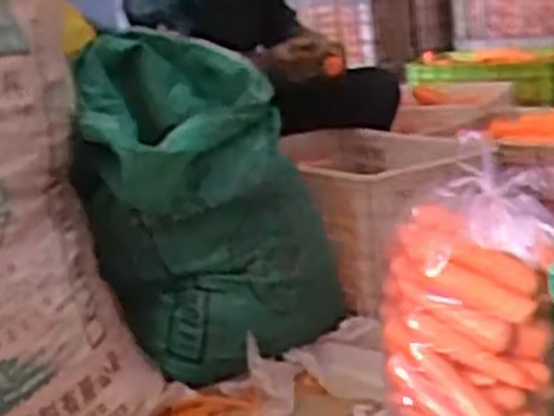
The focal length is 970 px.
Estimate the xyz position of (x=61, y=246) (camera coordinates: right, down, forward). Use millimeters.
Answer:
(-312, 56, 1396)

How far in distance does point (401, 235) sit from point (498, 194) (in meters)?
0.136

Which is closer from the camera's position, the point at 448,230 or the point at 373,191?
the point at 448,230

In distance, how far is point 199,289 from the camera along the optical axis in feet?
4.927

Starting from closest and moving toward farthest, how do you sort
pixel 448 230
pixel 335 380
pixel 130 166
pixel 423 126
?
pixel 448 230 → pixel 130 166 → pixel 335 380 → pixel 423 126

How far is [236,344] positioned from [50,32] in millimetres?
558

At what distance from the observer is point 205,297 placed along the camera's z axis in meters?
1.508

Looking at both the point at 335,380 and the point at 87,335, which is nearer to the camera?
the point at 87,335

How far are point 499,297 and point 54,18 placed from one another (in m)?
0.757

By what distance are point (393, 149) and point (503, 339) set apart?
967mm

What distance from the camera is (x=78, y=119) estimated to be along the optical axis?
54.70 inches

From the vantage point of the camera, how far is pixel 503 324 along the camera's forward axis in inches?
47.31

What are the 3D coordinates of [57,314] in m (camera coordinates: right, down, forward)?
(-0.307, 0.148, 1.347)

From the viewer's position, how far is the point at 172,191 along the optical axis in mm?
1419

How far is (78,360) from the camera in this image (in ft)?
4.499

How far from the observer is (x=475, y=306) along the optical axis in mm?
1199

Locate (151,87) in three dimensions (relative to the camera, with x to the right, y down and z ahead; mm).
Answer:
(-222, -212, 1694)

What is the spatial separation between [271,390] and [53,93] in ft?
1.823

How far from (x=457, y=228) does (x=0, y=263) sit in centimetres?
61.3

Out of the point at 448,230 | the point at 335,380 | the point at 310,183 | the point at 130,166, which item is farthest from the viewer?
the point at 310,183

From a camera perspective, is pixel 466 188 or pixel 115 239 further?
pixel 115 239

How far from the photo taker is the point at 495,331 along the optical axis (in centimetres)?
120.2

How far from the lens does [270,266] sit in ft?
5.116
